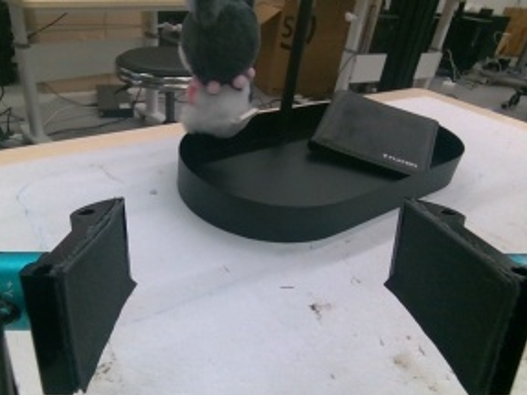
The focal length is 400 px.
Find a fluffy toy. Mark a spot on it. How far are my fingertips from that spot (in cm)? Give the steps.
Where the fingertips would meet: pixel (260, 246), depth: about 11.4 cm
Fluffy toy: pixel (221, 32), depth: about 28.4 cm
Forward = object depth - fingertip depth = 28.4 - 11.4 = 17.0 cm
Right of the fingertips: about -1.3 cm
Down from the fingertips: about -14.2 cm
Total distance = sqrt(forward^2 + right^2 + down^2) = sqrt(17.0^2 + (-1.3)^2 + (-14.2)^2) = 22.2 cm
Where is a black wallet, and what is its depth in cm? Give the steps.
Location: (384, 135)
Opposite edges: (324, 116), (433, 149)
Apparent size = sqrt((433 - 324)^2 + (149 - 116)^2) = 114 px
Physical size: about 11.1 cm
Depth = focal length * physical size / apparent size = 400 * 11.1 / 114 = 38.9 cm
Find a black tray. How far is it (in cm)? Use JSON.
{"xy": [278, 190], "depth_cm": 33.5}
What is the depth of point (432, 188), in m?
0.351
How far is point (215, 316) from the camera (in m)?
0.218
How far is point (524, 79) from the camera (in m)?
3.335
